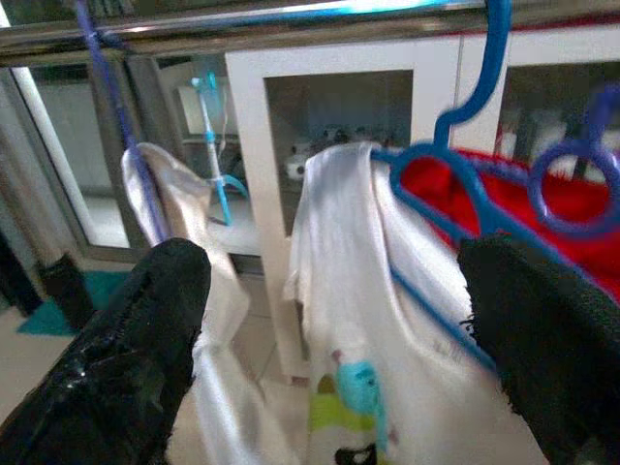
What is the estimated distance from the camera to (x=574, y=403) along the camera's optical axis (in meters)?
0.07

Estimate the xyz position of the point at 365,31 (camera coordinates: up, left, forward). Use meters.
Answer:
(0.084, -0.024, 0.168)

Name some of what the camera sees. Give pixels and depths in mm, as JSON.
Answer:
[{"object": "printed white shirt", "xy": [349, 253], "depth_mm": 310}]

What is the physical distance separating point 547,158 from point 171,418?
0.18 metres

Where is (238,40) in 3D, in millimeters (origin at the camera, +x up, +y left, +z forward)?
(87, 34, 182)

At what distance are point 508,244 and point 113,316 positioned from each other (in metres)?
0.08

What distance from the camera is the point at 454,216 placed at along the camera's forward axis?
0.700 ft

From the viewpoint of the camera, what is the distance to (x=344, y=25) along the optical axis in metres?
0.17

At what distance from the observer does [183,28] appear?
7.13 inches

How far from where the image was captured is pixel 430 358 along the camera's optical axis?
0.703 feet

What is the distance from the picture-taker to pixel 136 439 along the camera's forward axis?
2.43 inches

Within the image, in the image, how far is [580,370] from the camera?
63 millimetres

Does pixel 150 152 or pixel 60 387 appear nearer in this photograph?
pixel 60 387

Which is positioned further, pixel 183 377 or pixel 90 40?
pixel 90 40

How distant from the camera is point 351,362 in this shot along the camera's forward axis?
37.9 cm

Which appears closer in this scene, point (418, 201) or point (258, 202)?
point (418, 201)

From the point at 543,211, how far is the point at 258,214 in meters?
0.64

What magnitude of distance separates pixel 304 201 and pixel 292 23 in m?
0.19
